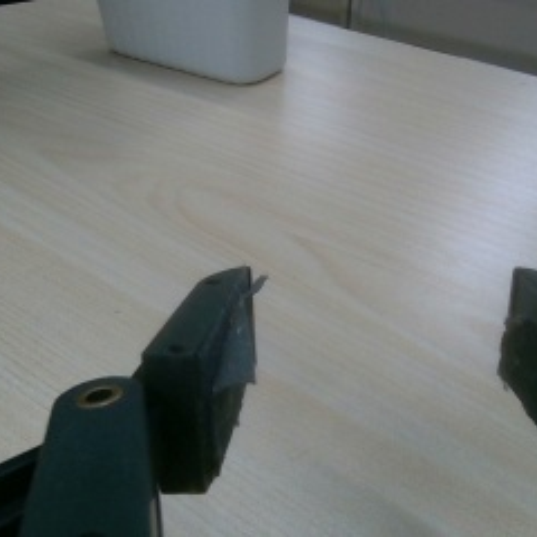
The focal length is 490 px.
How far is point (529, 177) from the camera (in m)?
0.29
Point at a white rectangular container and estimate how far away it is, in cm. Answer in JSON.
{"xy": [213, 39], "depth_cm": 34.2}
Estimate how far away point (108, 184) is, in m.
0.25
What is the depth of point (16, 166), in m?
0.25
